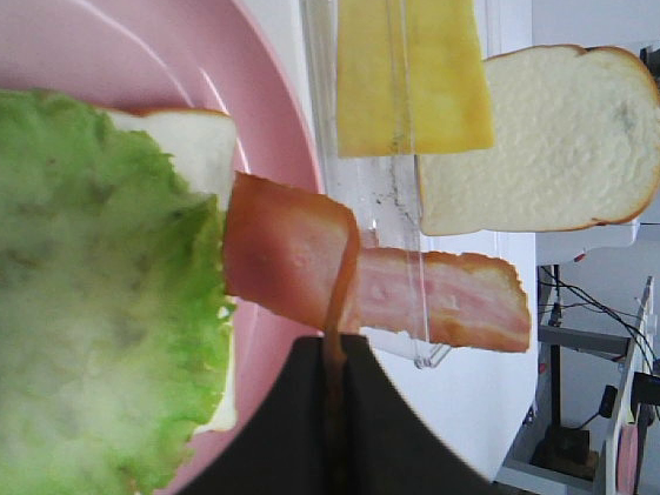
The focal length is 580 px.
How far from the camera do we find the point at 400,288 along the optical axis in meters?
0.273

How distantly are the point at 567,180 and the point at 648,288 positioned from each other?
227.7cm

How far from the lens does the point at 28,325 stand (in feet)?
0.447

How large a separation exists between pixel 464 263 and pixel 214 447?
0.124m

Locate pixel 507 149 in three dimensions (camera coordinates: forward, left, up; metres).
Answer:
(0.330, -0.101, 0.056)

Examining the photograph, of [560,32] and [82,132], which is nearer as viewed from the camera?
[82,132]

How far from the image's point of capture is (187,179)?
0.172 metres

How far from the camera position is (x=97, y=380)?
153 mm

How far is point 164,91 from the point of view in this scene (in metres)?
0.186

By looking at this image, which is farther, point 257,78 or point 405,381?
point 405,381

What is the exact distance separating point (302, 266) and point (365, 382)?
3.17 inches

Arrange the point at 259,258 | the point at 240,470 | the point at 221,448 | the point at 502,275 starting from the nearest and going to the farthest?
the point at 240,470
the point at 259,258
the point at 221,448
the point at 502,275

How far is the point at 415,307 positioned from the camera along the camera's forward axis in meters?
0.269

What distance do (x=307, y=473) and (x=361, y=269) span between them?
21.7cm

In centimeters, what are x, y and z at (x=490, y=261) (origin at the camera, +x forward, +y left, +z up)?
(24.1, -6.6, -0.6)

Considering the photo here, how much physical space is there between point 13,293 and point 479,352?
0.436m

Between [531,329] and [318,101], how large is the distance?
139 millimetres

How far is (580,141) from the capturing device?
31.4 cm

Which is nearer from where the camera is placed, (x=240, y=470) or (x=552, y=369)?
(x=240, y=470)

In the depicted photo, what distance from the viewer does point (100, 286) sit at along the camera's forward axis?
5.85 inches

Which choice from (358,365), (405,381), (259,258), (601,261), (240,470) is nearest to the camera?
(240,470)

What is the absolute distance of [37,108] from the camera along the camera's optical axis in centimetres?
13.3

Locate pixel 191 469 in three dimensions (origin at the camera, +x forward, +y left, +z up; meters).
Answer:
(0.209, 0.049, -0.078)
